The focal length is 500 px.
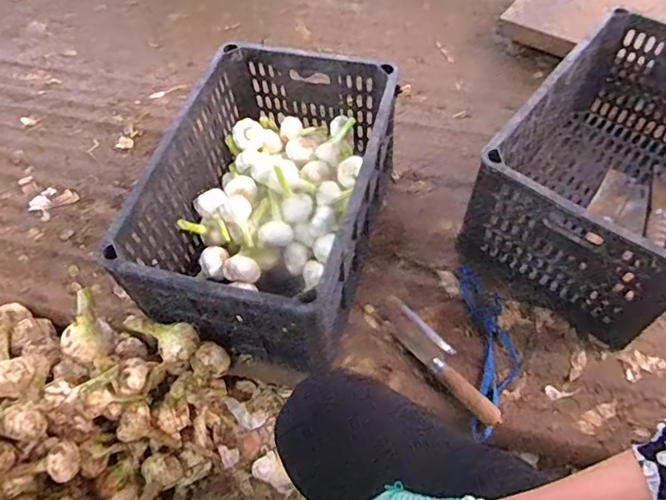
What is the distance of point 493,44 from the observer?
1255 millimetres

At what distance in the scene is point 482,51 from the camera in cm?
124.9

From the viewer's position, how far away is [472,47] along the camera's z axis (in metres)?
1.258

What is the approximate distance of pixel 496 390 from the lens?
29.99 inches

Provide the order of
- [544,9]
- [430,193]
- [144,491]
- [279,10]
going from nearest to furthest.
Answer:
[144,491] → [430,193] → [544,9] → [279,10]

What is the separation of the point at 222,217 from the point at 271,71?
0.277 m

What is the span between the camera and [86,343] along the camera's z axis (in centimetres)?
75.6

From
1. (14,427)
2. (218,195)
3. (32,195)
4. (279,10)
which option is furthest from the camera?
(279,10)

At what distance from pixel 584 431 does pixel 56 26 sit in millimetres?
1608

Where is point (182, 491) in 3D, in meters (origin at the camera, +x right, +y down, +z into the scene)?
(-0.231, 0.370, 0.772)

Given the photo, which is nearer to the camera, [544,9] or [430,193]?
[430,193]

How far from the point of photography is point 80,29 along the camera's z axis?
1.405 m

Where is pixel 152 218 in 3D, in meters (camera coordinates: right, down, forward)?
(-0.265, -0.046, 0.739)

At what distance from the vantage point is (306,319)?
636 millimetres

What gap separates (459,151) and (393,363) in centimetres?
47.1

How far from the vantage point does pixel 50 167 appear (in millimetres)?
1088

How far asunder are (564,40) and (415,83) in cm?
33.2

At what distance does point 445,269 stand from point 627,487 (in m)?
0.512

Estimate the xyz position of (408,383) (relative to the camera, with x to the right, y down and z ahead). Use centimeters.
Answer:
(11.7, 20.7, 77.8)

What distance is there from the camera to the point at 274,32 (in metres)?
1.350

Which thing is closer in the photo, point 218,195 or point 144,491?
point 144,491

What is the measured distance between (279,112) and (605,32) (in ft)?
1.973
